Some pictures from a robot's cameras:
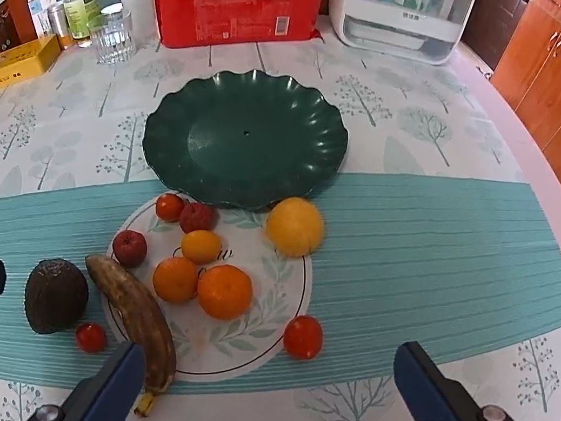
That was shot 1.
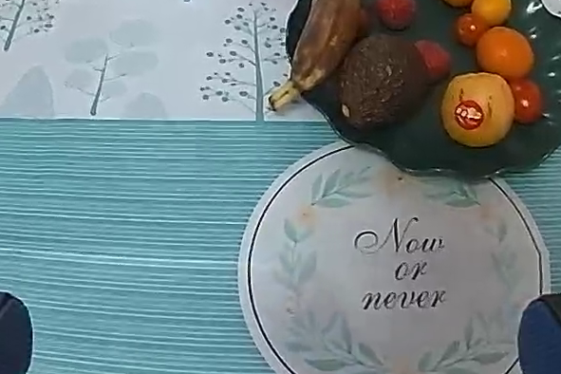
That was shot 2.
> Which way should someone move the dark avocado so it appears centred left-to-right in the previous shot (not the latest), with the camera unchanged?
Right.
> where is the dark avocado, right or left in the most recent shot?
Right.
